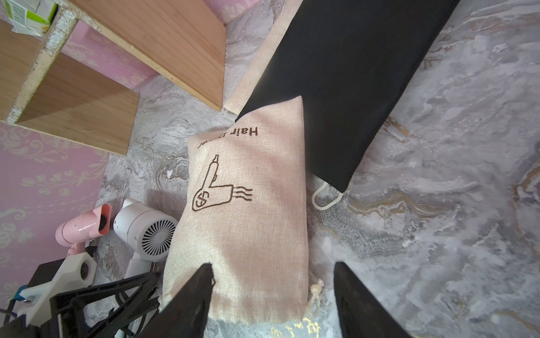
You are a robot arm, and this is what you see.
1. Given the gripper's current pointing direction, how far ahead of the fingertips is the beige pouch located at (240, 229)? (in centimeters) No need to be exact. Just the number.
7
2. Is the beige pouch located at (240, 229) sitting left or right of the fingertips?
left
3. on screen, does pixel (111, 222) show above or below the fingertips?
above
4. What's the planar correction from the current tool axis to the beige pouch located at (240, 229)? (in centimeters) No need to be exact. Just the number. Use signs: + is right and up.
[-3, -4]
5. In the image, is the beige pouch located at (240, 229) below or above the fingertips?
above
